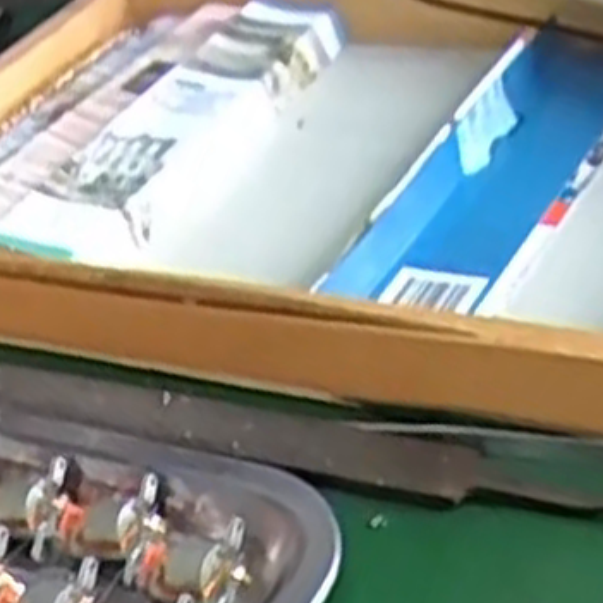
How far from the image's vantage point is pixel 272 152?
61.8 cm

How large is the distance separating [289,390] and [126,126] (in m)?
0.219

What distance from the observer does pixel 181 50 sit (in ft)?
2.207

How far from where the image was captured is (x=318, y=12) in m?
0.702

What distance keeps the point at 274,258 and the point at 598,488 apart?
256 millimetres

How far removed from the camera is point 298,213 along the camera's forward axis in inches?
23.74

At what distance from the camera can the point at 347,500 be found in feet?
1.304

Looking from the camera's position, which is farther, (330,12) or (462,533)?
(330,12)

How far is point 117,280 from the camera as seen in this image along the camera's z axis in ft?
1.512

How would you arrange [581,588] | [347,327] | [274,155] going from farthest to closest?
[274,155], [347,327], [581,588]

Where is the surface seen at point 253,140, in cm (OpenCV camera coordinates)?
(-2.4, -7.8, 62.0)

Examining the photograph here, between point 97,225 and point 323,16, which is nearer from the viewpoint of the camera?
point 97,225

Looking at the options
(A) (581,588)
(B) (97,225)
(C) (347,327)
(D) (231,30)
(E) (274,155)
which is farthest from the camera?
(D) (231,30)

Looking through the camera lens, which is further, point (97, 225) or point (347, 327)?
point (97, 225)

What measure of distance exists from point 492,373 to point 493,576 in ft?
0.220

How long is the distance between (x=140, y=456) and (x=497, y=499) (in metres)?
0.114

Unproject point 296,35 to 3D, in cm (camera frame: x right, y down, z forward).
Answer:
(-0.3, -14.4, 69.7)

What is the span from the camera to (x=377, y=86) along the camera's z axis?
2.086ft

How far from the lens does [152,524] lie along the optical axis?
0.382m

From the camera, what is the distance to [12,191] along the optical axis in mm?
558

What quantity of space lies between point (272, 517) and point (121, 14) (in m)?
0.449

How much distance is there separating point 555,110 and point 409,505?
0.869 feet

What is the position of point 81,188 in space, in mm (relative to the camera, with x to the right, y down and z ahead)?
(-97, -50, 556)
